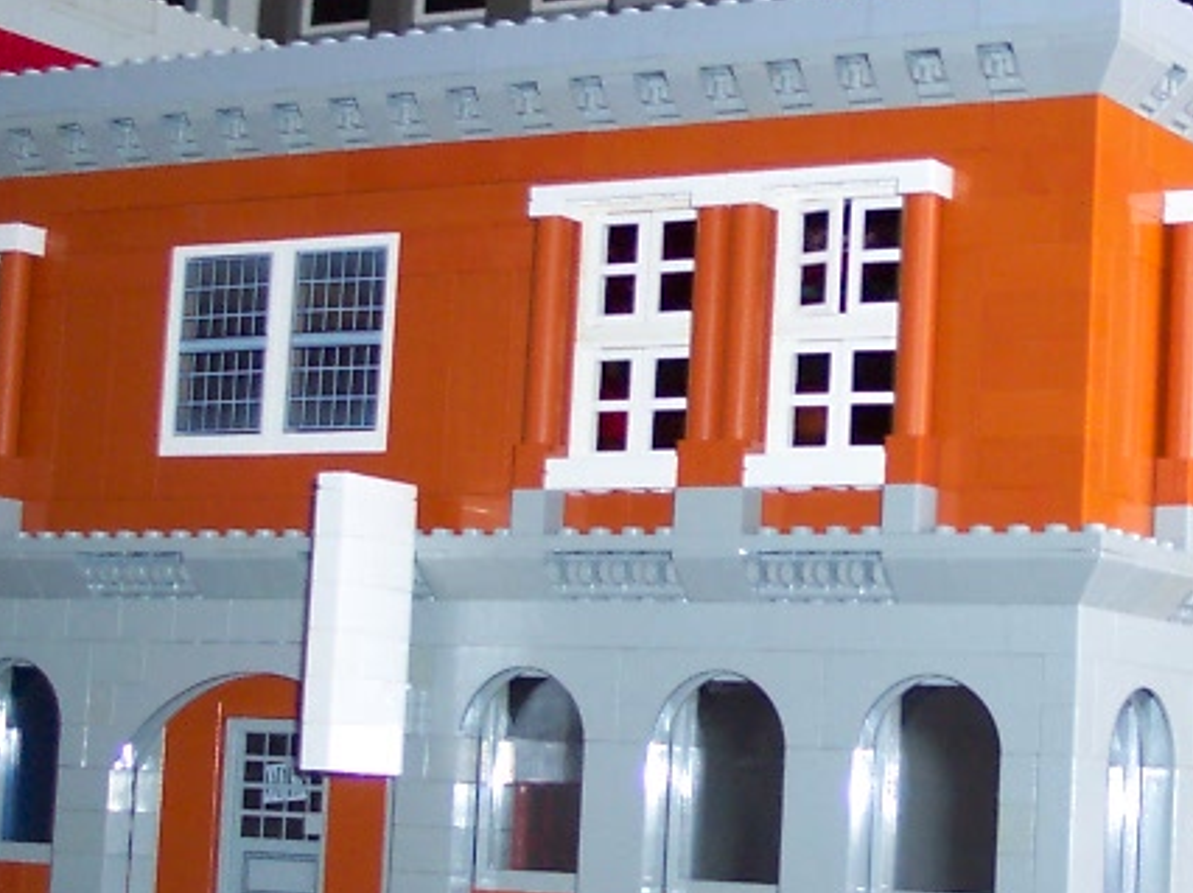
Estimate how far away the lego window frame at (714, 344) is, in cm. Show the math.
Edge pixels: (537, 285), (938, 283)
Physical size: about 8.3 cm
Size in pixels = sqrt((938 - 537)^2 + (285 - 283)^2) = 401 px
Focal length: about 3190 px
Depth = focal length * physical size / size in pixels = 3190 * 8.3 / 401 = 66.0 cm
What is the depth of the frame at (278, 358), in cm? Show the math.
Edge pixels: (168, 345), (392, 345)
Physical size: about 5.0 cm
Size in pixels = 392 - 168 = 224 px
Depth = focal length * physical size / size in pixels = 3190 * 5.0 / 224 = 71.2 cm
